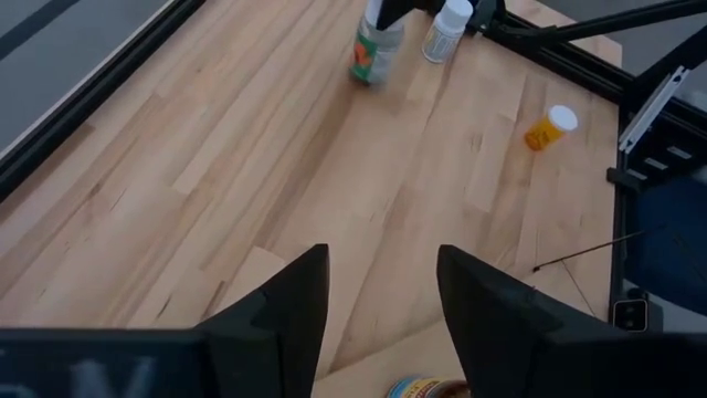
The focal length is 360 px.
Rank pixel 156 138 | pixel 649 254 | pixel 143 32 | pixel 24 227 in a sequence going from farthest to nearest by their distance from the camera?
1. pixel 649 254
2. pixel 143 32
3. pixel 156 138
4. pixel 24 227

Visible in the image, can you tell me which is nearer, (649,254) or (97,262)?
(97,262)

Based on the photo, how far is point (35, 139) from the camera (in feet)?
1.279

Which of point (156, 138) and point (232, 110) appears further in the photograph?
point (232, 110)

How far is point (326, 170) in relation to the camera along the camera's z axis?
47.6 centimetres

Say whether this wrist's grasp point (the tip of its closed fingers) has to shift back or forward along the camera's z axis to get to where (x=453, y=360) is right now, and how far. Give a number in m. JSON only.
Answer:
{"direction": "forward", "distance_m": 0.261}

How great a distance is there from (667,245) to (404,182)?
2.957 ft

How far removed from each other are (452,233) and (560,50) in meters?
0.465

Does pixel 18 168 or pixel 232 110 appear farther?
pixel 232 110

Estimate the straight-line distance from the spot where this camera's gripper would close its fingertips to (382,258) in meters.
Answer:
0.341

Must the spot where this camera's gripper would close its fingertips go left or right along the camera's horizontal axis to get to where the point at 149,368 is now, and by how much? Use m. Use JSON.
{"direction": "left", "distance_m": 0.030}

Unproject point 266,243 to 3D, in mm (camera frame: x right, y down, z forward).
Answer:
(-104, 49, 420)

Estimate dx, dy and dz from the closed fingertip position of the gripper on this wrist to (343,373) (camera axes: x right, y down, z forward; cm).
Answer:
(-2.3, 14.6, 23.5)

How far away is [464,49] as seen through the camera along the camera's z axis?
0.639 m

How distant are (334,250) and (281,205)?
0.086 metres

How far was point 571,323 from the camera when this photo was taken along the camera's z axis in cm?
6.1

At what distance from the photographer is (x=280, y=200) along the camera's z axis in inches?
17.52

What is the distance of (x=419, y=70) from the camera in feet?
1.938

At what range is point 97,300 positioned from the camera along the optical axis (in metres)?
0.357

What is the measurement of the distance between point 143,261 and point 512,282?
15.85 inches

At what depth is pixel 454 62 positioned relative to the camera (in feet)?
2.032

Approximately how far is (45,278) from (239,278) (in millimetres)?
186

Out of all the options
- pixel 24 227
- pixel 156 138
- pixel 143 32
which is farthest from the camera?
pixel 143 32

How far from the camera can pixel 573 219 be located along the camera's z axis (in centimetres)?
54.3

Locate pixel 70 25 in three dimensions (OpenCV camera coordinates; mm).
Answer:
(-1176, -725, 1457)

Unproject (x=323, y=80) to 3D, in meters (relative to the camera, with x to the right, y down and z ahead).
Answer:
(-0.049, -0.183, 0.536)

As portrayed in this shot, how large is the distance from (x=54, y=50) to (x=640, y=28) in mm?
1913
